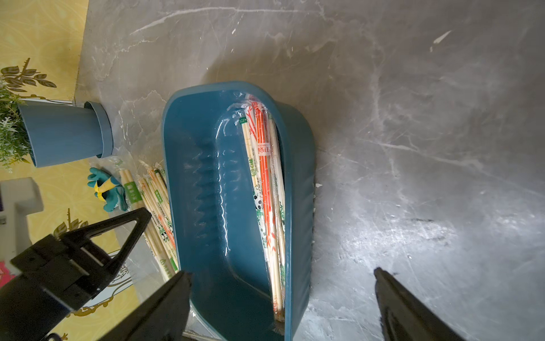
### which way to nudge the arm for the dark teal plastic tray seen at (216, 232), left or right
left

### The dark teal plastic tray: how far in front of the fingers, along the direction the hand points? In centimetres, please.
about 14.3 cm

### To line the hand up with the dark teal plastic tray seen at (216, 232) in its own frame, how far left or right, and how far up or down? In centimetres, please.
left 8.5 cm; down 10.5 cm

